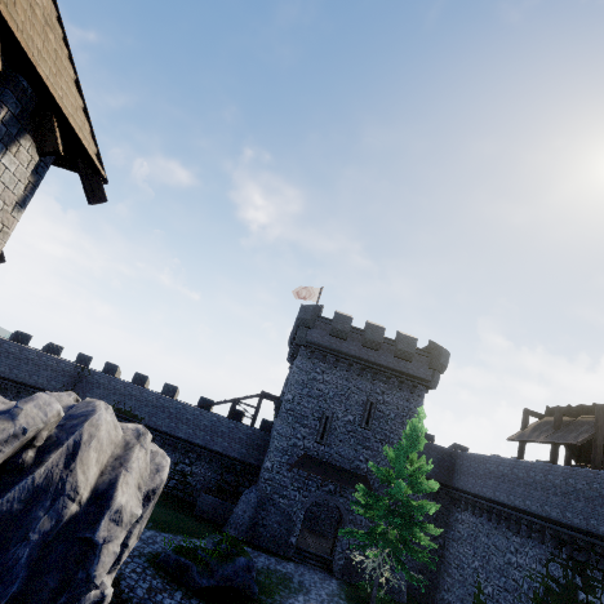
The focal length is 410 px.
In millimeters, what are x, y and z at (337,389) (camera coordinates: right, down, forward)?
(2454, 6484, 31783)

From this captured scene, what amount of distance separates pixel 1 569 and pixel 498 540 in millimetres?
27669

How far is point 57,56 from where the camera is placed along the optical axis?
5507 millimetres

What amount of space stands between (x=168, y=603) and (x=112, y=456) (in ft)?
36.1

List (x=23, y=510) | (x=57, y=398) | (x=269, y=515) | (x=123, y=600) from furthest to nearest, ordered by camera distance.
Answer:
1. (x=269, y=515)
2. (x=123, y=600)
3. (x=57, y=398)
4. (x=23, y=510)

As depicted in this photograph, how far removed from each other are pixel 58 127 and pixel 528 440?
91.1 feet

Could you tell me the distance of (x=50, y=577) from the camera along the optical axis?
5.91 metres

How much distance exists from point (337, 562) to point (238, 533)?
6.86 m

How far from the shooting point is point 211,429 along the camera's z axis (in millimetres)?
32884

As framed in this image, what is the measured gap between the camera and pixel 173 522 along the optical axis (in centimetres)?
2479

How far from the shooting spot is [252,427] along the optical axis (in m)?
33.3

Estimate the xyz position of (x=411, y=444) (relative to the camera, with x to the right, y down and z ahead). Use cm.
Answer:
(576, 772, 2360)

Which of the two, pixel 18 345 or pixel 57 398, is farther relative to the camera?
pixel 18 345

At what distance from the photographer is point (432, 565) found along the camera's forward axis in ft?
69.5

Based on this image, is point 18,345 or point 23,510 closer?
point 23,510

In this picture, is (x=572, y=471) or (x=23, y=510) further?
(x=572, y=471)

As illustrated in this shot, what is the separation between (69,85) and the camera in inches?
229

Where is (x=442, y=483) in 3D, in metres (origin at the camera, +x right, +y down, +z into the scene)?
(10.32, 13.63, 33.12)

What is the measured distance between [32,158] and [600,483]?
24.1 meters

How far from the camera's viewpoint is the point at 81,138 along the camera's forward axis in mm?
5671

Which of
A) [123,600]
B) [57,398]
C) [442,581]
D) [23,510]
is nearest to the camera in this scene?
[23,510]

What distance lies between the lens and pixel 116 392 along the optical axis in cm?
3276

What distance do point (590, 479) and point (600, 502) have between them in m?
1.11
